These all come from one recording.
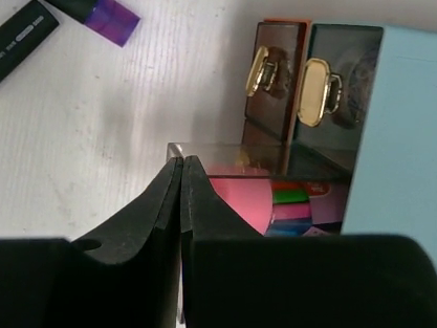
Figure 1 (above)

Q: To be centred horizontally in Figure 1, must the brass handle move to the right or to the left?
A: Left.
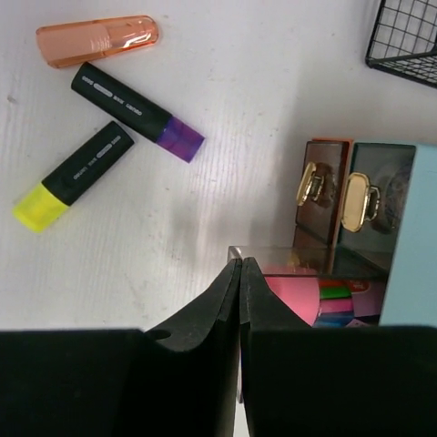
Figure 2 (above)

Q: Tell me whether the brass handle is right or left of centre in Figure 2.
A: Right.
